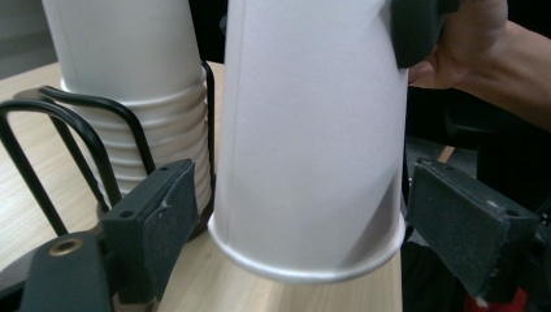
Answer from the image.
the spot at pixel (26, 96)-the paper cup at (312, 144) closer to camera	paper cup at (312, 144)
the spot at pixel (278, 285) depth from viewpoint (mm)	213
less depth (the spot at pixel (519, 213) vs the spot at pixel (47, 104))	spot at pixel (519, 213)
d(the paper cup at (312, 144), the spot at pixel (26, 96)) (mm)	493
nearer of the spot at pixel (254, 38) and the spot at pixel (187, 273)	spot at pixel (254, 38)
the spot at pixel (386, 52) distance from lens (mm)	85
